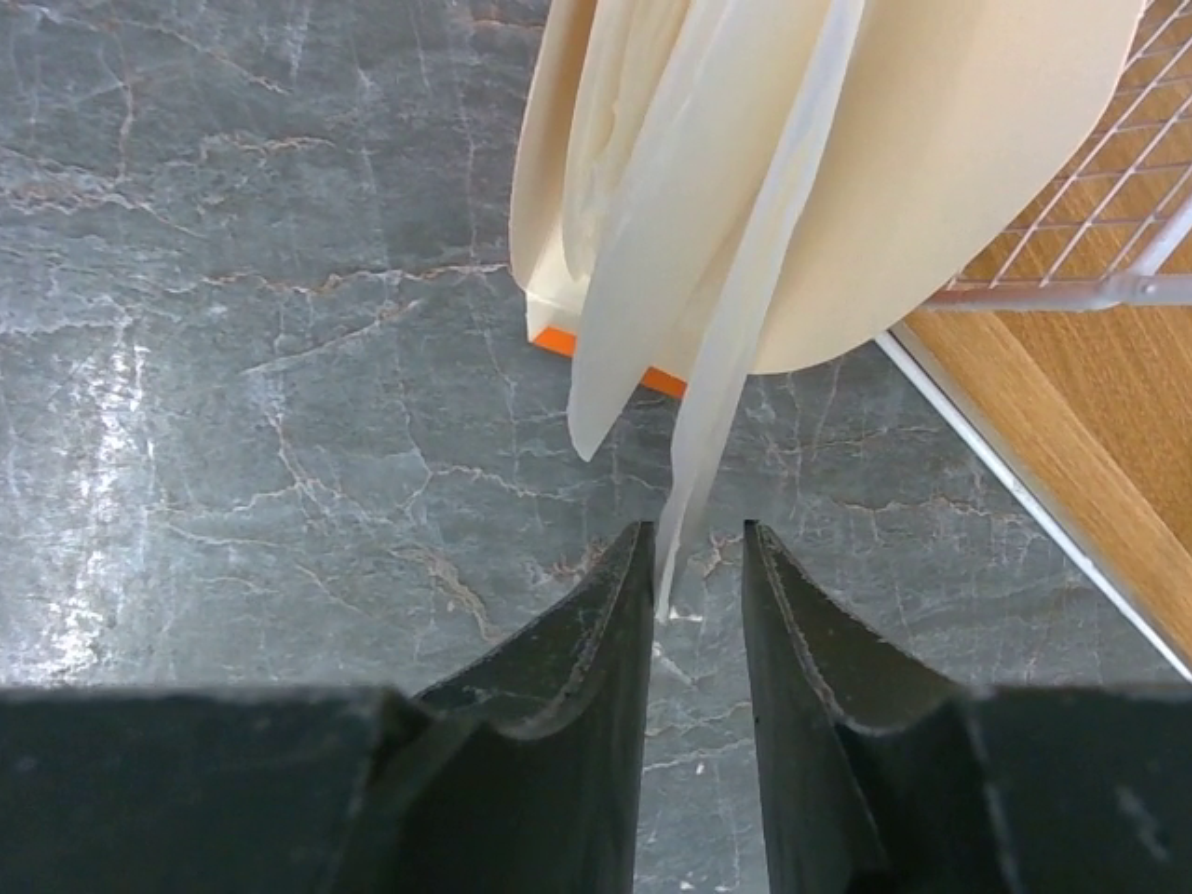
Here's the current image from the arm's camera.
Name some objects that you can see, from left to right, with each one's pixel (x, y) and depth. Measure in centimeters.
- orange box: [555, 339]; 16.7 cm
- beige oval board: [952, 116]; 10.4 cm

